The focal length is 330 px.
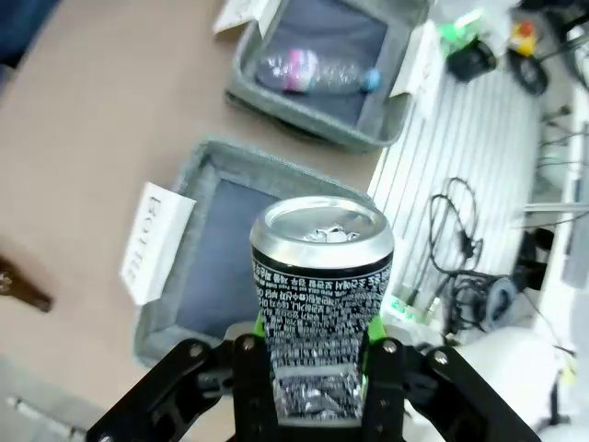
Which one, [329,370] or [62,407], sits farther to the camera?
[62,407]

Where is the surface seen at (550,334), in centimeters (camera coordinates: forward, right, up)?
(61.6, 62.9, -26.7)

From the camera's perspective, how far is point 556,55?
698 mm

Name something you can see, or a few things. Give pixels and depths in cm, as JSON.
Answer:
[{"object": "dark can", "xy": [322, 277], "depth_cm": 10.0}]

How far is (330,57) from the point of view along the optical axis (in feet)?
1.473

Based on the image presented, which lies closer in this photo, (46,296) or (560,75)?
(46,296)

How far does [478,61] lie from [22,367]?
3.483 ft

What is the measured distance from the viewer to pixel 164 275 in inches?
14.57

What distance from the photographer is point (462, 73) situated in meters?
0.646

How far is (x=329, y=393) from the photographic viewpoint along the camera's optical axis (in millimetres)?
115

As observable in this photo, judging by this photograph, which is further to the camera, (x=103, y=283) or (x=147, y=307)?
(x=103, y=283)

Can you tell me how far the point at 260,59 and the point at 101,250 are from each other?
34.0cm

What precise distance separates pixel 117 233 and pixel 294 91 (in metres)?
0.313

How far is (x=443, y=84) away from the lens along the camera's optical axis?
66.0 centimetres

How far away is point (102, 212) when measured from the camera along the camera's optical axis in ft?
1.323

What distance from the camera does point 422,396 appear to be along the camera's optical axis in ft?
0.322

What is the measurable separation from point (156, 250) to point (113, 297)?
0.469 ft

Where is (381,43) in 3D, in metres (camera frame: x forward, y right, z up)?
(0.466, 0.138, 0.291)
